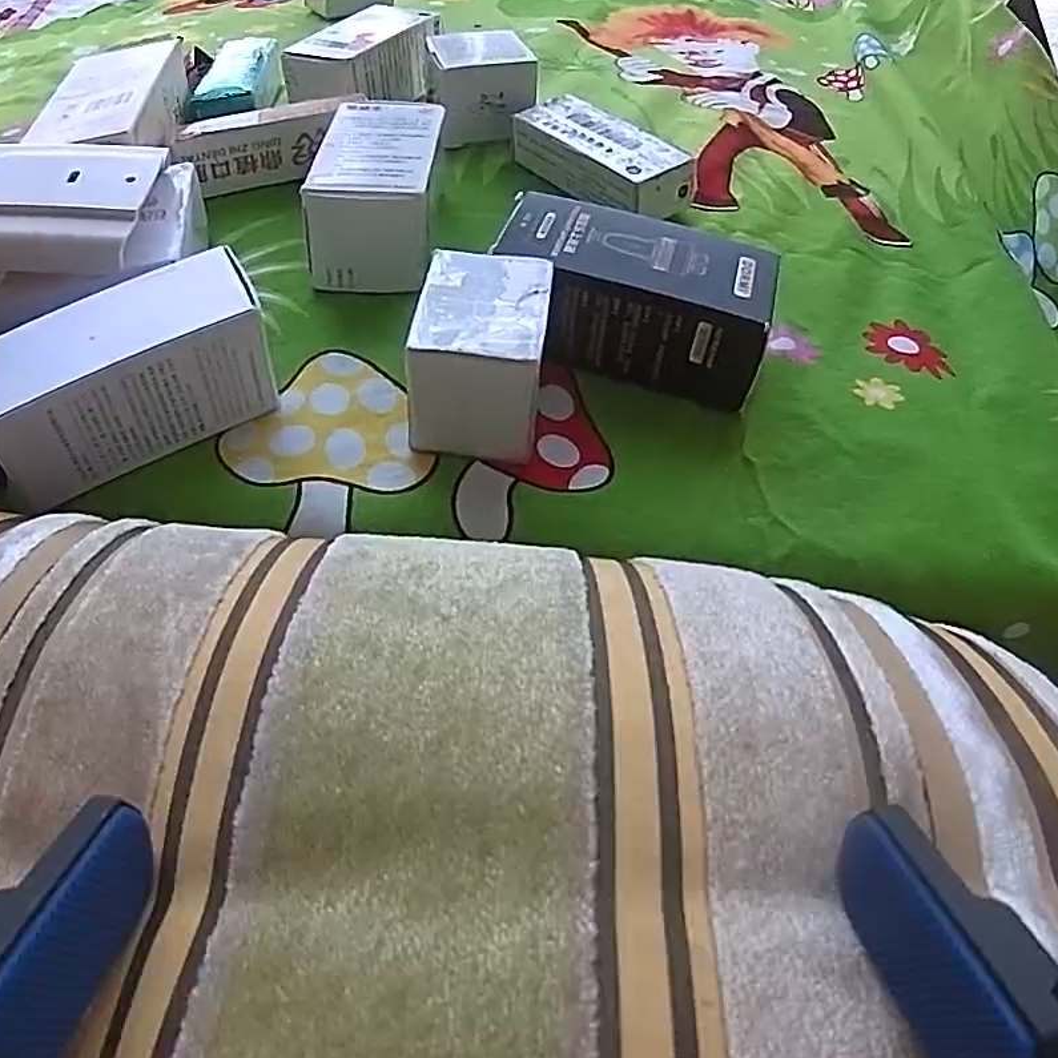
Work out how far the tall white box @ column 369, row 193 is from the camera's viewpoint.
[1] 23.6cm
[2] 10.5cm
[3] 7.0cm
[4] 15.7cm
1
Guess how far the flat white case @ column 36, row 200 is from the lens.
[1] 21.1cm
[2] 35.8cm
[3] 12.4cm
1
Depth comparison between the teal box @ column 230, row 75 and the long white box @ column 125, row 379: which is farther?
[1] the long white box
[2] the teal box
2
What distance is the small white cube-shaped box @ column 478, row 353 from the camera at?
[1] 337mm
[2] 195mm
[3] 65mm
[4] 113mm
2
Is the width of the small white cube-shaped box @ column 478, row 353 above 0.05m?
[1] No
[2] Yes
1
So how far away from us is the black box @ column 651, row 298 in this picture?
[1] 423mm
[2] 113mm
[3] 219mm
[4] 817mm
3
